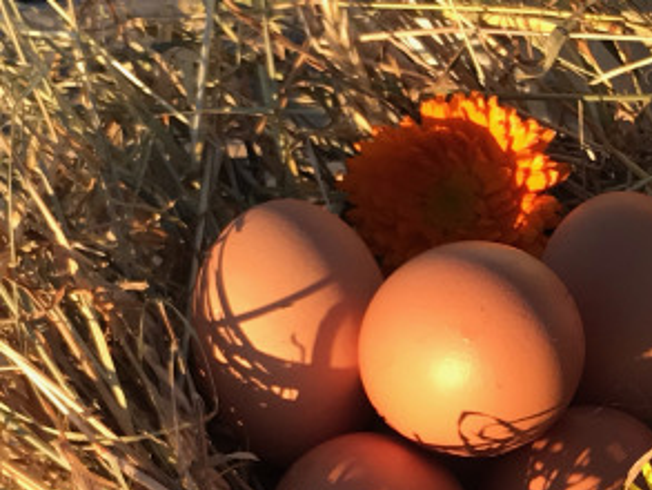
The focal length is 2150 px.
The 3D distance between the orange marigold flower seen at (452,179) and the egg seen at (283,326) comes to 63 millimeters.
The depth of the egg seen at (283,326) is 458 millimeters.
The distance from the camera to the orange marigold flower seen at (452,179) is 497 millimeters.
